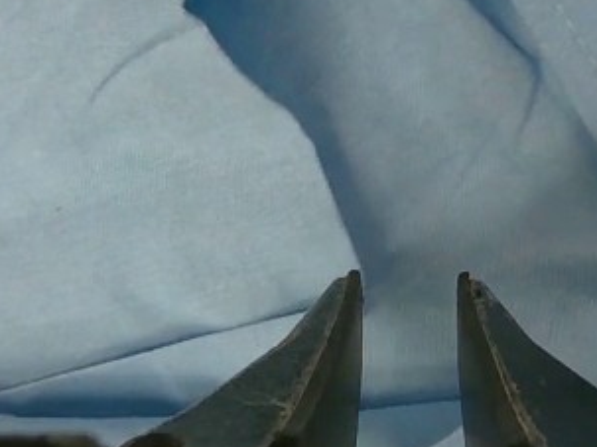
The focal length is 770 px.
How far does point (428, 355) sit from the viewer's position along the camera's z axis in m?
0.163

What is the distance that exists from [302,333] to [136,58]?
0.073 meters

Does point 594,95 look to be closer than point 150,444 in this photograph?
No

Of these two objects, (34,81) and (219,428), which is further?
(34,81)

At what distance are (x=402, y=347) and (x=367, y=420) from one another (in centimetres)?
1.8

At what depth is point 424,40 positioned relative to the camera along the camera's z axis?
0.140 m

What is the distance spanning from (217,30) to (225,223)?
3.9 cm

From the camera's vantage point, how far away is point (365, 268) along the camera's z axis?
160 mm

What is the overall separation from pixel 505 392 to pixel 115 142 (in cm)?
10.6

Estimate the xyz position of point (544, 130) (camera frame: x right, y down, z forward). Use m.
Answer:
(0.046, -0.017, 0.140)

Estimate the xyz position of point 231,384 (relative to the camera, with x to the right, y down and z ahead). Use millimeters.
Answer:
(-8, 19, 96)

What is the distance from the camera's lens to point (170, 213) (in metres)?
0.167

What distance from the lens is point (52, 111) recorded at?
0.168 m

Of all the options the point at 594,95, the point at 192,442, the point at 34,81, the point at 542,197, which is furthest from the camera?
the point at 34,81

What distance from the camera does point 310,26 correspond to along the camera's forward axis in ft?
0.487

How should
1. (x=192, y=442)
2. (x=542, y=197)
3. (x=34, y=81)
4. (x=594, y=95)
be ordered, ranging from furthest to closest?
(x=34, y=81)
(x=542, y=197)
(x=594, y=95)
(x=192, y=442)

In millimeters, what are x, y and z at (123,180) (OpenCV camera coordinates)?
(-36, -9, 168)

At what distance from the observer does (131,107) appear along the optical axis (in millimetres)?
161

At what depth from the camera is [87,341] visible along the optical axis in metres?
0.183

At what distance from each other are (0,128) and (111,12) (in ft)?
0.126

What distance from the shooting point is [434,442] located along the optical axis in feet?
0.545

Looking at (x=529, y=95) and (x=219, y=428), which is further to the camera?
(x=529, y=95)

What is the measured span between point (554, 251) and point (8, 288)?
0.398 ft
